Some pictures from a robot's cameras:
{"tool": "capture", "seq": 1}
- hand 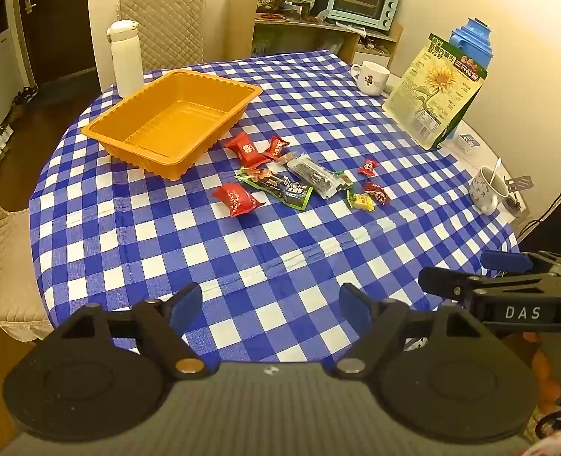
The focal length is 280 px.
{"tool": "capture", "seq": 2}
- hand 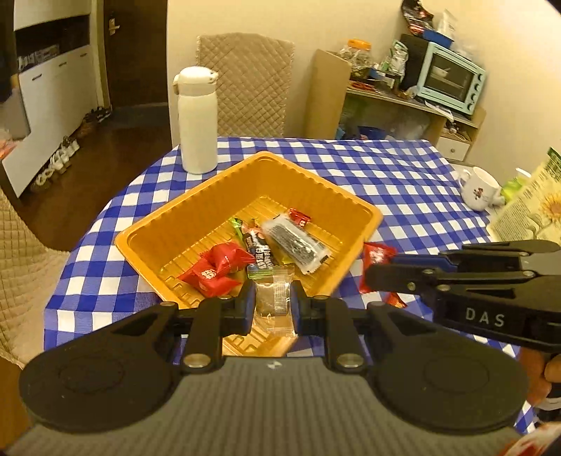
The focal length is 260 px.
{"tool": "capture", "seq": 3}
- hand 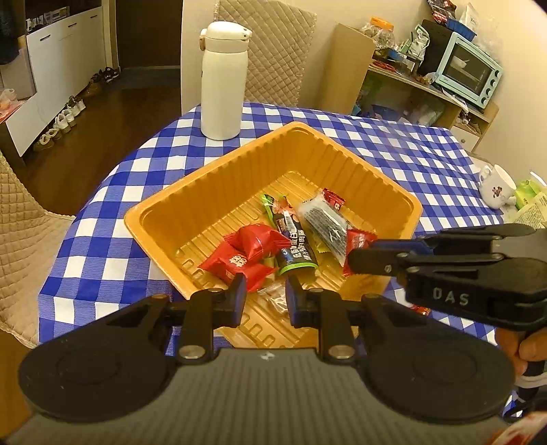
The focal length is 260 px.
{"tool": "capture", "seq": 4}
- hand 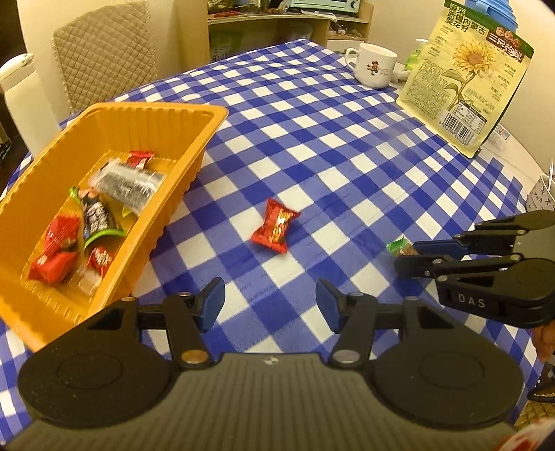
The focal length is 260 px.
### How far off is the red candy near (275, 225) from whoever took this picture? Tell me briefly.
22.1 centimeters, roughly.

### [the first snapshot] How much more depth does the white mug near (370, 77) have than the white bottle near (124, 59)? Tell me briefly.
Approximately 20.1 centimeters.

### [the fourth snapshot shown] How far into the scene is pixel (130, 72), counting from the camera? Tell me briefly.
84.9 centimeters from the camera.

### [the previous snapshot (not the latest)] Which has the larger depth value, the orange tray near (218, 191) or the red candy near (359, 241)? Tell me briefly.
The orange tray, by depth.

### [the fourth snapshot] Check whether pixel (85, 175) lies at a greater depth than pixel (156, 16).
nope

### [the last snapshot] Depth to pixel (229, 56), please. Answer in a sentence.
I'd say 114.2 centimeters.

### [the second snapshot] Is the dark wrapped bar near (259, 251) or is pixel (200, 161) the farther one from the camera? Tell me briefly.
Probably pixel (200, 161).

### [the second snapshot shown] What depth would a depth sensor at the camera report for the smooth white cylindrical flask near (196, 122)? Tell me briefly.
39.3 centimeters from the camera.

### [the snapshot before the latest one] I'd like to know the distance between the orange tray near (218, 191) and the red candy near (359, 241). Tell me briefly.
16.3 centimeters or so.

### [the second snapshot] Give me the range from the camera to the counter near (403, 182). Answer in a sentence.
That's 52.3 centimeters.

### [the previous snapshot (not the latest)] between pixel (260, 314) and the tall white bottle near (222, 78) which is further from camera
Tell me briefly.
the tall white bottle near (222, 78)

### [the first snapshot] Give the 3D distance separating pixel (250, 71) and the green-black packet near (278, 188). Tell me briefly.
Estimated: 45.6 centimeters.

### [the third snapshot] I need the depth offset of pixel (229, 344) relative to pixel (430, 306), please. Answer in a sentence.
That's about 10.3 centimeters.

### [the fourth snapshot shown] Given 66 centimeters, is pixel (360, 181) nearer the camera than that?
yep

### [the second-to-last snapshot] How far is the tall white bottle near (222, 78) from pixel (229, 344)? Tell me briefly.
About 33.0 centimeters, straight-line.

